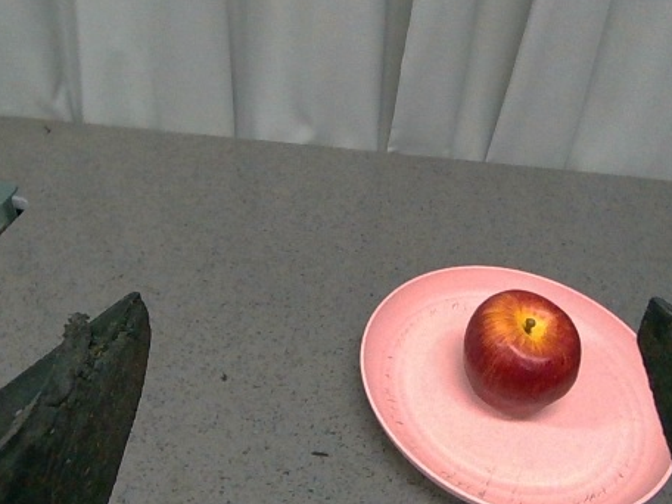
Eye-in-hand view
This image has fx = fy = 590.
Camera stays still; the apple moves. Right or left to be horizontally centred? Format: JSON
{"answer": "left"}
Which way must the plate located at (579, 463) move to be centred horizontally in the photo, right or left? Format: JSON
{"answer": "left"}
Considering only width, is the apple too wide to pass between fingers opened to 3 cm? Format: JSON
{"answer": true}
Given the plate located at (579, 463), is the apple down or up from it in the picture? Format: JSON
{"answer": "up"}
